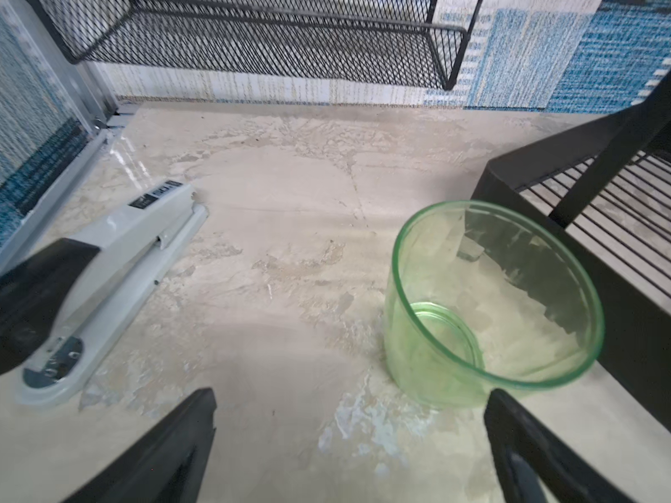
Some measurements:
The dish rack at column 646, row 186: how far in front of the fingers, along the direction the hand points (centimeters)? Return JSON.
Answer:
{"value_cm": 22.9}
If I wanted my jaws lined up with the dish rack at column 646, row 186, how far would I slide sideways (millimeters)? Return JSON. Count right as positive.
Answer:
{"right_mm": 312}
